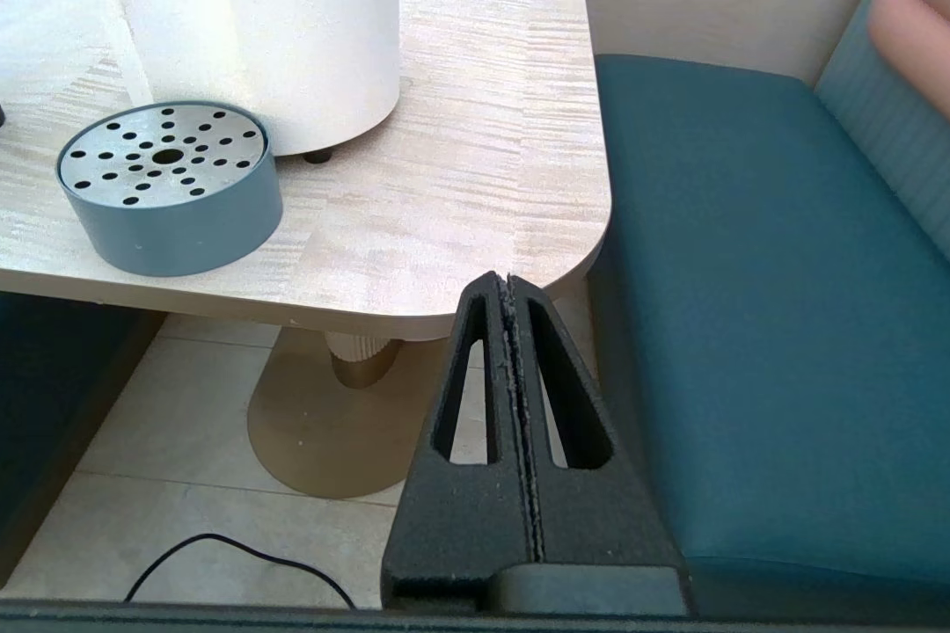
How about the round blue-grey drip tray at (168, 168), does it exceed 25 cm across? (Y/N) N.
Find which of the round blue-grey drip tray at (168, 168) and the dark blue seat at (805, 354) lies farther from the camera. The dark blue seat.
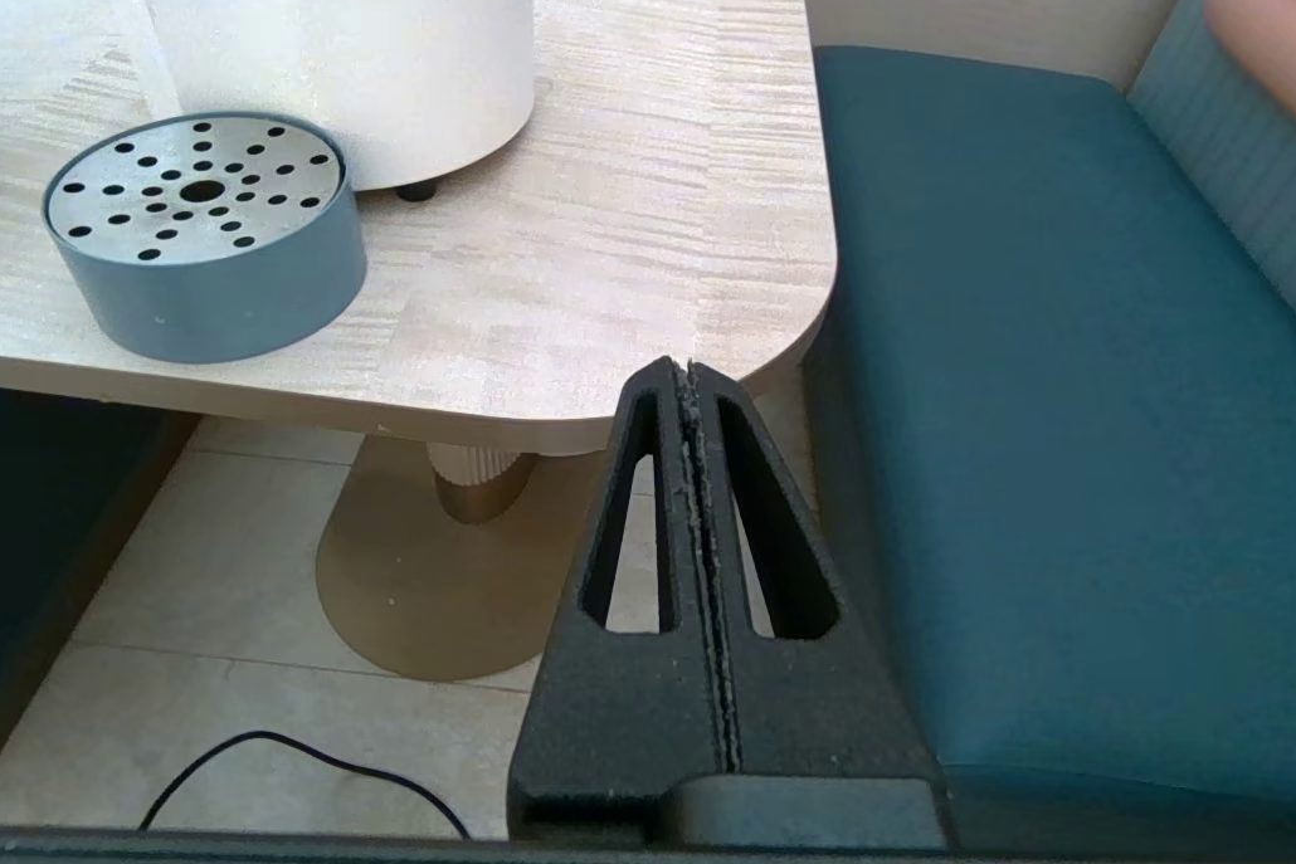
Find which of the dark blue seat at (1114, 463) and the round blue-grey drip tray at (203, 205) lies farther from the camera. The dark blue seat.
